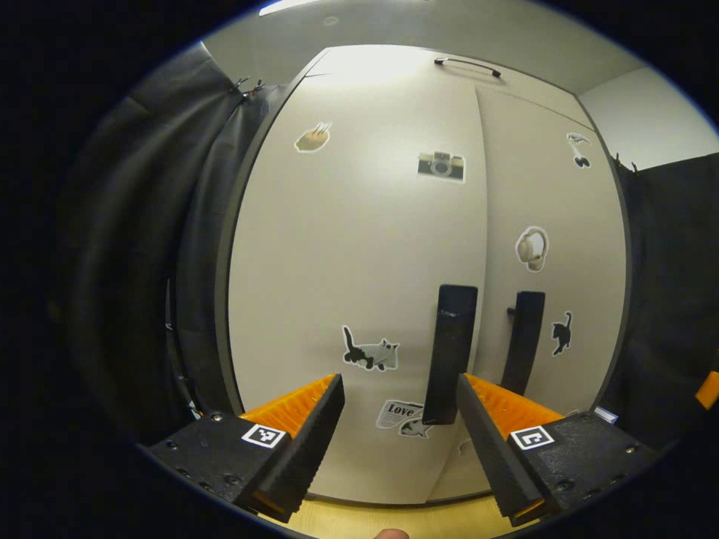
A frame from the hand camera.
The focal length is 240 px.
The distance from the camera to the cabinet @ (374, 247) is 17.8 cm.
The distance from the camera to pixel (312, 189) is 19.2 cm.
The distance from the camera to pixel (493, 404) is 8.8 cm.
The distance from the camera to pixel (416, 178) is 18.0 cm.
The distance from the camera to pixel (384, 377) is 16.4 cm.
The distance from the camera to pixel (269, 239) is 19.1 cm.
